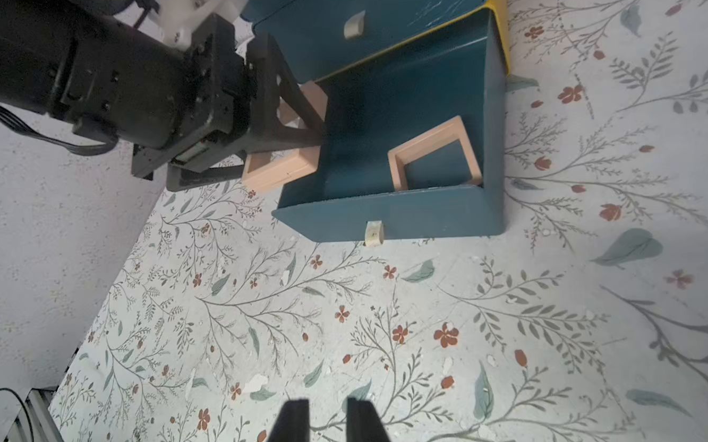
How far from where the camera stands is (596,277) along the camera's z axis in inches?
9.27

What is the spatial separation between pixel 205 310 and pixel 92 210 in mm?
391

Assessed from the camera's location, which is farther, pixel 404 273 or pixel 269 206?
pixel 269 206

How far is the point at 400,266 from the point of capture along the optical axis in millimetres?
309

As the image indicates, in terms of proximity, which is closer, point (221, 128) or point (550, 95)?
point (221, 128)

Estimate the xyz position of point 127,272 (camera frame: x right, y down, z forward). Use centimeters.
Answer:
(-38.3, 8.1, 57.0)

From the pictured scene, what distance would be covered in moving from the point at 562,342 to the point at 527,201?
0.316 ft

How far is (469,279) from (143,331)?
1.437 feet

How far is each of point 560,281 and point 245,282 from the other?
1.009ft

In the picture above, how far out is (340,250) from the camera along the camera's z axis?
350 mm

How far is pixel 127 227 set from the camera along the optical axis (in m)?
0.679

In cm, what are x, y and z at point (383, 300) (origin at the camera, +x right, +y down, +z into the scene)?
(2.3, 6.3, 30.4)

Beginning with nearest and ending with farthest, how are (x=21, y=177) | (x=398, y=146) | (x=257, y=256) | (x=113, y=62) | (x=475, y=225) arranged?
(x=113, y=62) < (x=475, y=225) < (x=398, y=146) < (x=257, y=256) < (x=21, y=177)

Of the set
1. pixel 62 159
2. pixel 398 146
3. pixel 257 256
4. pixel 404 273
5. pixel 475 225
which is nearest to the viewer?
pixel 475 225

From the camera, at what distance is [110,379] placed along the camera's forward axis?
462mm

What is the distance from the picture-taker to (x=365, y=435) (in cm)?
7.9

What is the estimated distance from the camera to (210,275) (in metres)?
0.445

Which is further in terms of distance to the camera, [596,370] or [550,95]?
[550,95]

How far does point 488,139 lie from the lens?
0.885ft

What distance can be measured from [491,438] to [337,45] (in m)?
0.298

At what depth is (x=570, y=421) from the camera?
21.2 cm

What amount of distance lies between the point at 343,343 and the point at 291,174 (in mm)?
140

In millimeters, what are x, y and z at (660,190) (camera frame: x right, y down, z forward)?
(190, -17, 238)
